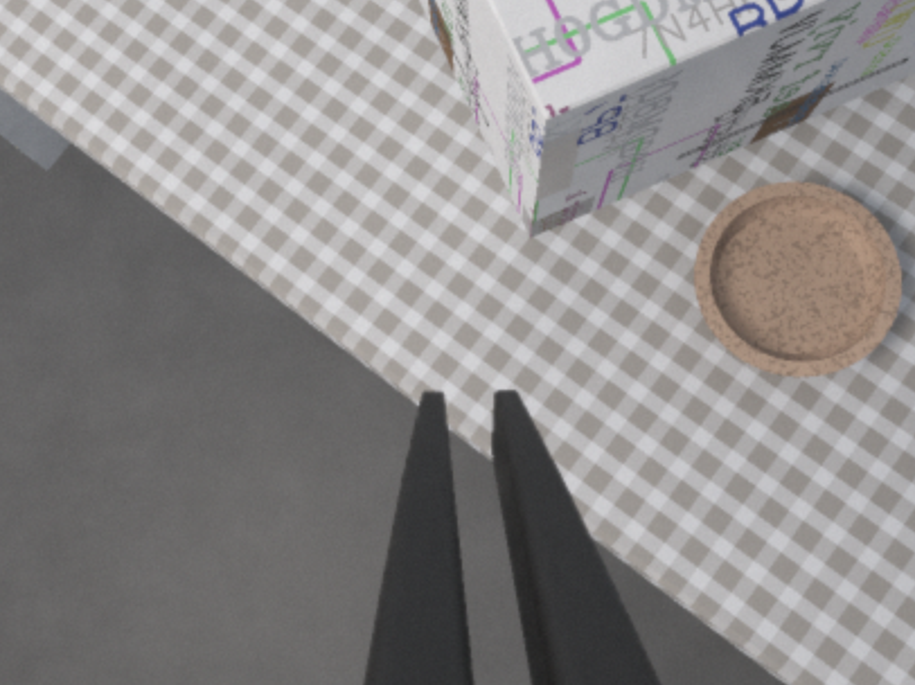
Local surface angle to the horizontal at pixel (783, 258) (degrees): 0
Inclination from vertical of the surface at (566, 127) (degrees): 0
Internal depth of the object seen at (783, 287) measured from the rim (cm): 0.7
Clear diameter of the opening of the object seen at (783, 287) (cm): 4.8
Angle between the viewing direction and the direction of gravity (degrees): 10
